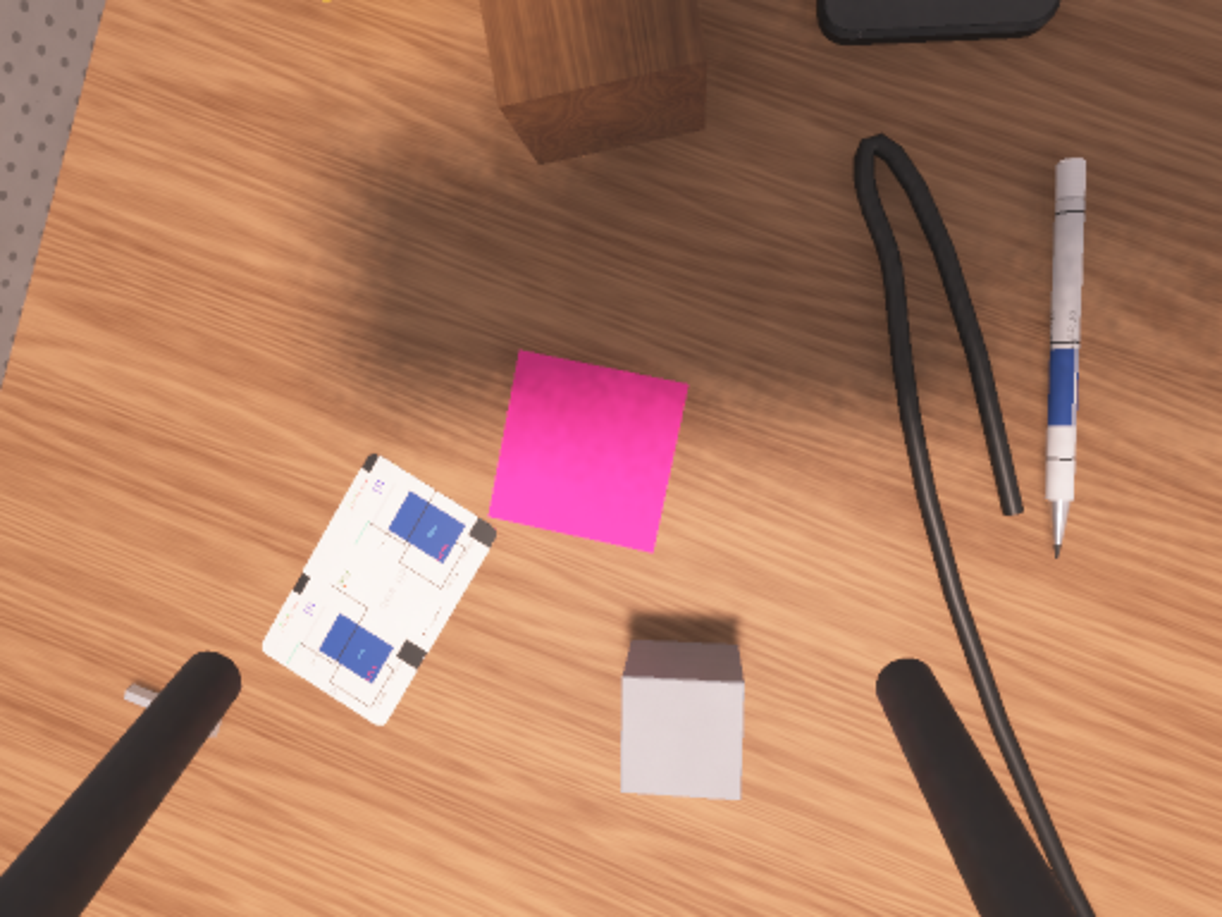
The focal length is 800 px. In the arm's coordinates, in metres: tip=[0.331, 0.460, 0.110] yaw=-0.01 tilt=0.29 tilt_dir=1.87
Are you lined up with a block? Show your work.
Block: pixel (681, 719)
Going straight down, the gripper lands at: (631, 521)
Offset right in the picture: about 0.019 m
Offset up in the picture: about -0.055 m
Picture right, in the arm's axes = (cos(yaw), sin(yaw)) = (cos(-0.01), sin(-0.01)) = (1.000, -0.010)
Picture up, in the arm's axes = (-sin(yaw), cos(yaw)) = (0.010, 1.000)
Move = offset right * picture right + offset up * picture up = 0.019 * (1.000, -0.010) + (-0.055) * (0.010, 1.000) = (0.018, -0.055) m
Goal = tip + move = (0.331, 0.460) + (0.018, -0.055) = (0.349, 0.405) m
Distance to move = sqrt(0.018^2 + (-0.055)^2) = 0.058 m
Lined up (within 0.02 m)? 0.058 >= 0.02, so no
